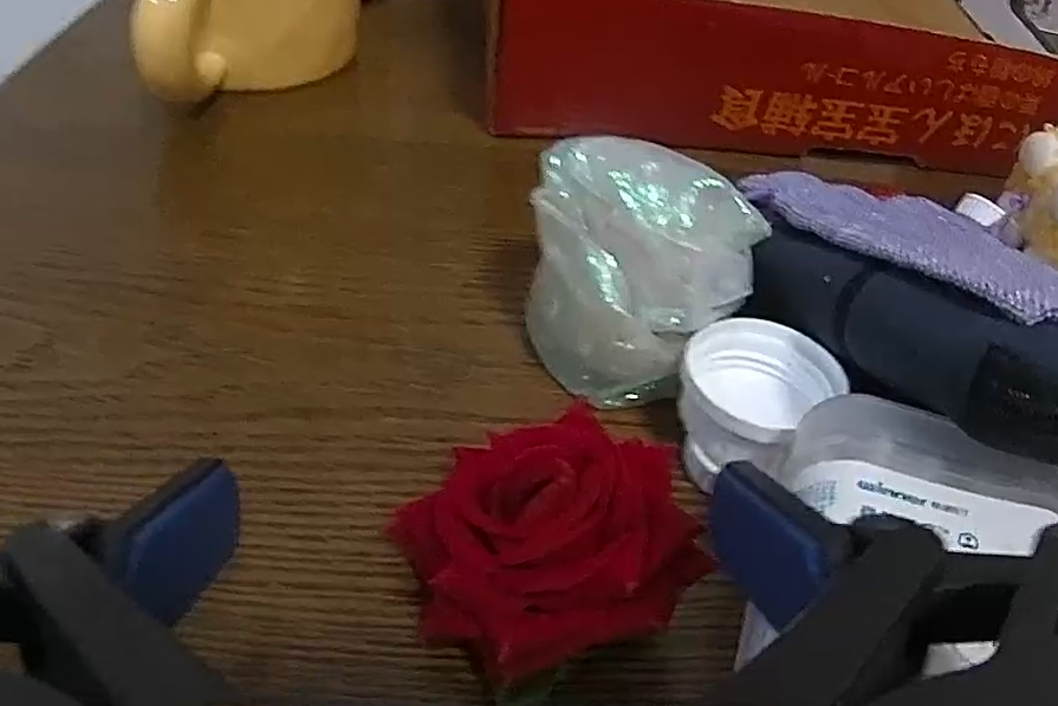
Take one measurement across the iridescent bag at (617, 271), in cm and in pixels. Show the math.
Actual size ≈ 5.3 cm
Edge pixels: (537, 245), (738, 312)
Apparent size = √((738 − 537)² + (312 − 245)²) = 212 px
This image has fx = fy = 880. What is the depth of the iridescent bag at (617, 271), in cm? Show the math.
Distance = focal length × actual size ÷ apparent size = 880 × 5.3 ÷ 212 = 22.0 cm
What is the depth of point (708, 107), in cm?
32.9
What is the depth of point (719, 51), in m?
0.31
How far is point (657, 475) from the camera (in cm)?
16.4
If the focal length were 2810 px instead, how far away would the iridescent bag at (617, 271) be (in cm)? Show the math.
Distance = focal length × actual size ÷ apparent size = 2810 × 5.3 ÷ 212 = 70.2 cm
